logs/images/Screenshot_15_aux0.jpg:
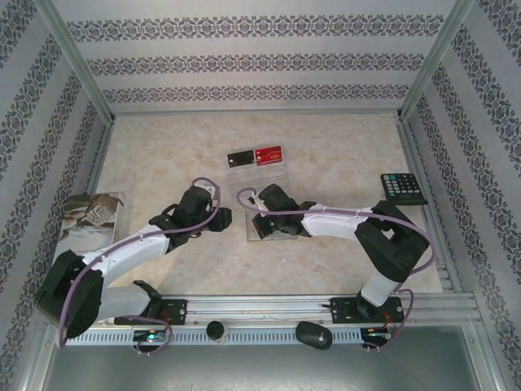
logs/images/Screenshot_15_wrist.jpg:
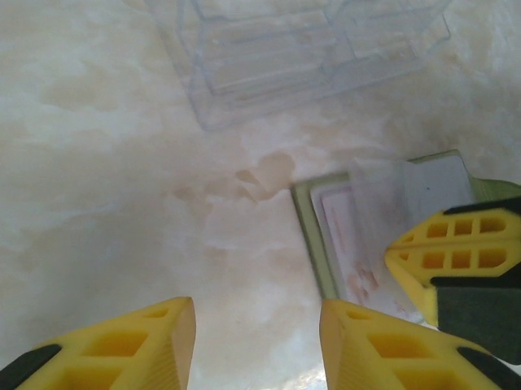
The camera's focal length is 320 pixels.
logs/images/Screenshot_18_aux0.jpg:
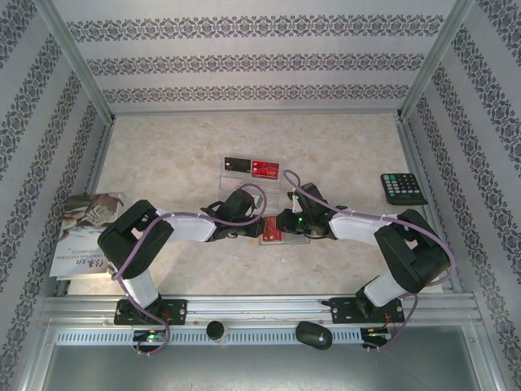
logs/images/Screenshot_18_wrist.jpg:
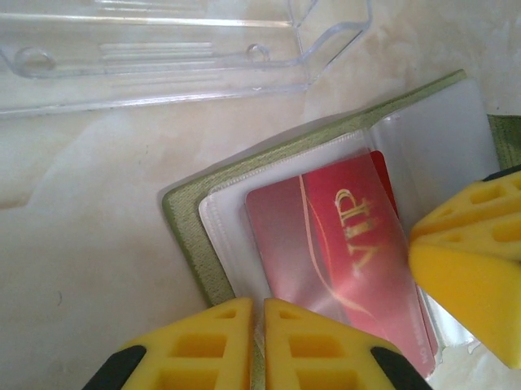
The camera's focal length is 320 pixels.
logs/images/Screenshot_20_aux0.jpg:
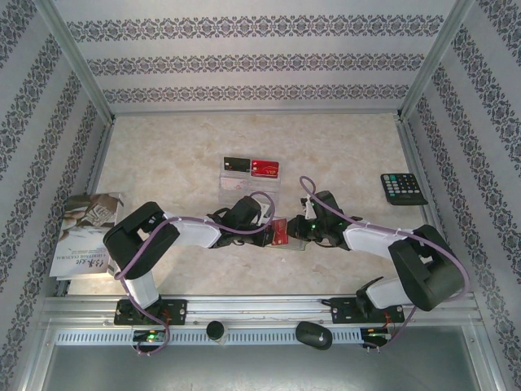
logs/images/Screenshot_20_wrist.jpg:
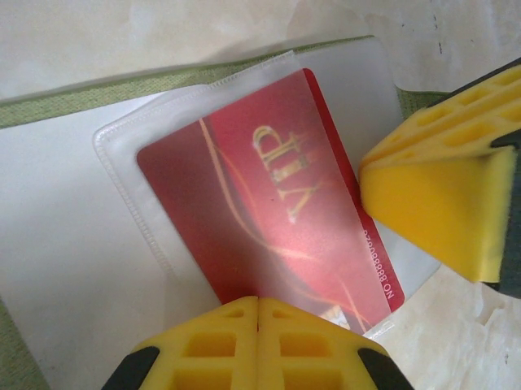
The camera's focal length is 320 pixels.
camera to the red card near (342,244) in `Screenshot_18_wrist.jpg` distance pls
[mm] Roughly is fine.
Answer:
103
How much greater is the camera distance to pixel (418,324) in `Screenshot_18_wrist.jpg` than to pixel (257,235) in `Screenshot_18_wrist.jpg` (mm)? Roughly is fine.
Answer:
20
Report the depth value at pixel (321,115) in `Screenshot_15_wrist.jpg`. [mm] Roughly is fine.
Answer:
215
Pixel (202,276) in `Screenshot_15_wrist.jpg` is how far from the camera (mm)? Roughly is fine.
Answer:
166
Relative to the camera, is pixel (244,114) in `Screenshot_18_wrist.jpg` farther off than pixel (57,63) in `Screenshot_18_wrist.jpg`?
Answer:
Yep.
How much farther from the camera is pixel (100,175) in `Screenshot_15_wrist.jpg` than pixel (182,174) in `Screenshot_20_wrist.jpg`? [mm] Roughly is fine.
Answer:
73
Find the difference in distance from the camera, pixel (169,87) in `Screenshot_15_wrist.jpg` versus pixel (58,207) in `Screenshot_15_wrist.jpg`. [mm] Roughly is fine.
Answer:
32
